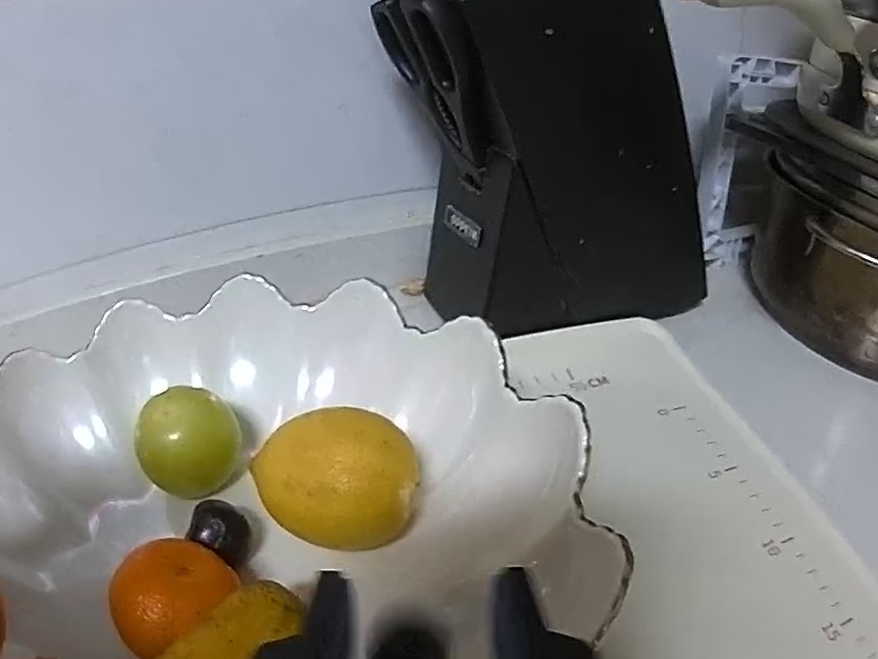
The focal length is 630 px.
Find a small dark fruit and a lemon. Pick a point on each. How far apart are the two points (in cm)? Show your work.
Small dark fruit: pixel (220, 528), depth ≈ 23.1 cm
Lemon: pixel (340, 477), depth ≈ 21.8 cm
Gap across the image ≈ 5.3 cm
Depth gap = 23.1 − 21.8 = 1.3 cm
Distance = √(gap across the image² + depth gap²) = √(5.3² + 1.3²) = 5.5 cm
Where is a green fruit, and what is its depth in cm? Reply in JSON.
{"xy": [187, 436], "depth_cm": 25.0}
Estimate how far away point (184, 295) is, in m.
0.381
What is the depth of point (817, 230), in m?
0.315
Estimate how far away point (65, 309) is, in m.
0.358
